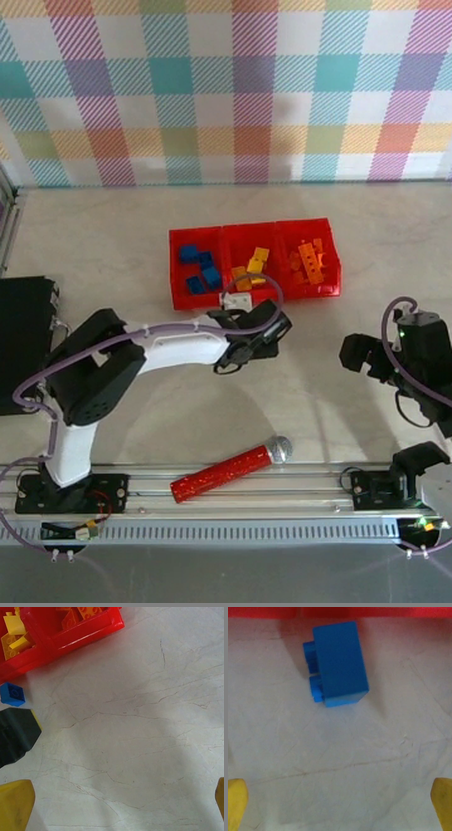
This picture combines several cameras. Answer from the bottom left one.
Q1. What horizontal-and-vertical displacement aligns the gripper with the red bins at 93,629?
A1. Left: 42mm and up: 73mm.

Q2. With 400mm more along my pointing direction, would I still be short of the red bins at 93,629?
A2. Nope.

